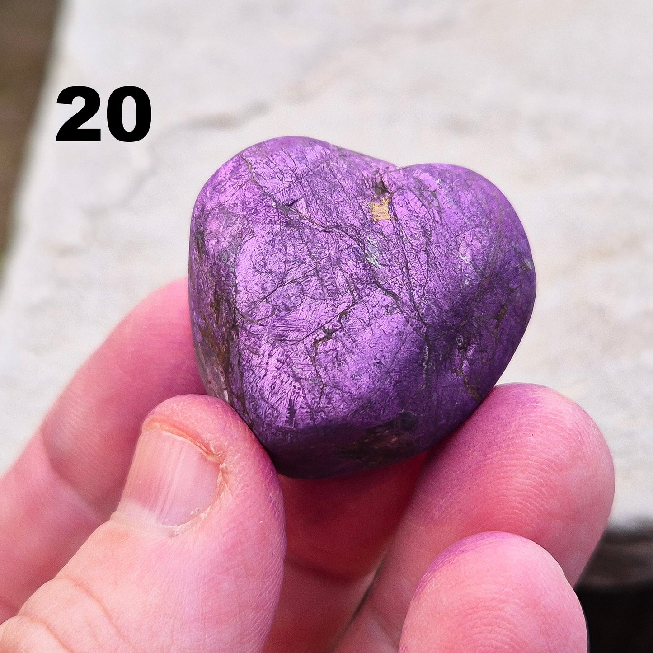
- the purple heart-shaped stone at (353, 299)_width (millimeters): 41
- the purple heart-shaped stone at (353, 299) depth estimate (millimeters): 132
